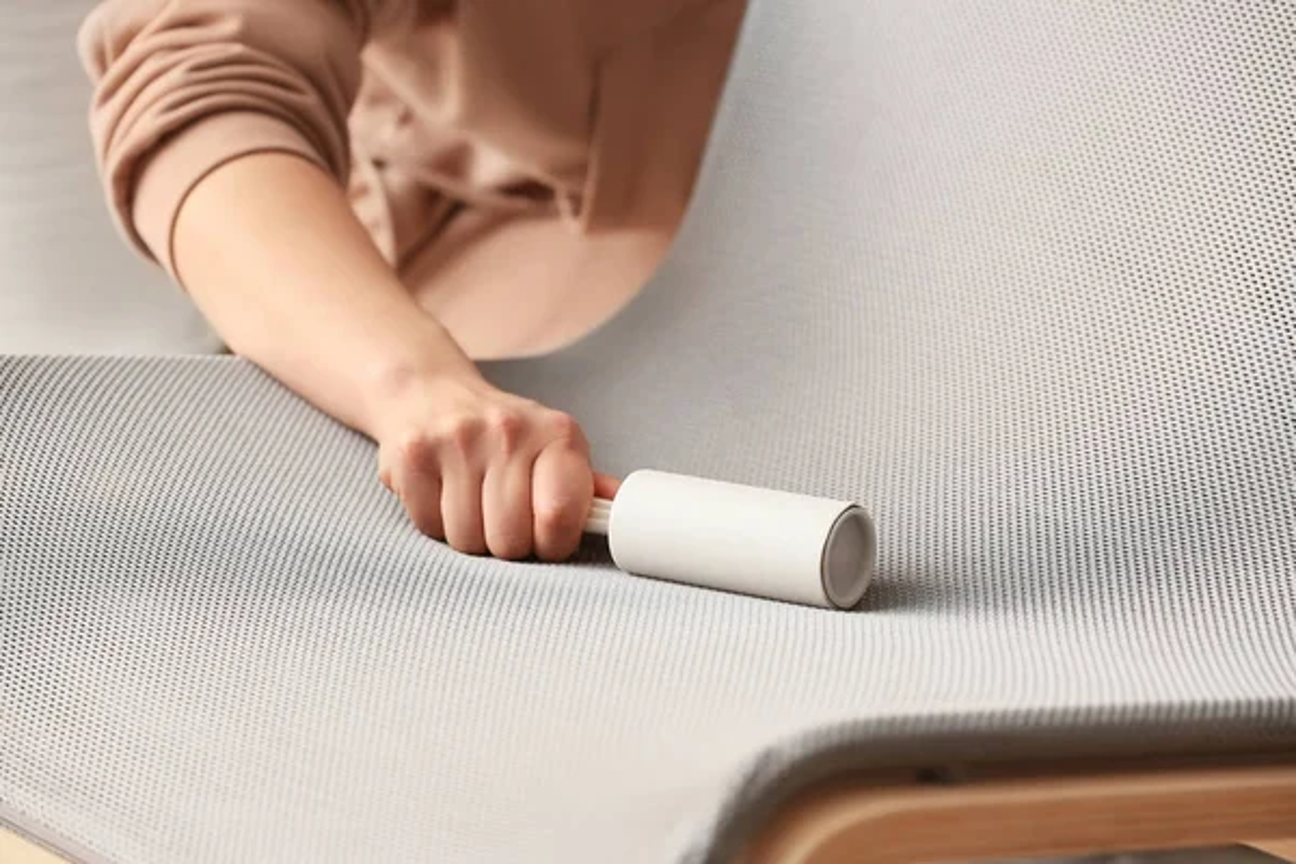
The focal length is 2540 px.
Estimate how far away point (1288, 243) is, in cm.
105.4
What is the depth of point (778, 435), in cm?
118.4
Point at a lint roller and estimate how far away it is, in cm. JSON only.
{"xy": [739, 538], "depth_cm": 103.1}
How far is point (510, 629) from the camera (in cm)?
97.8
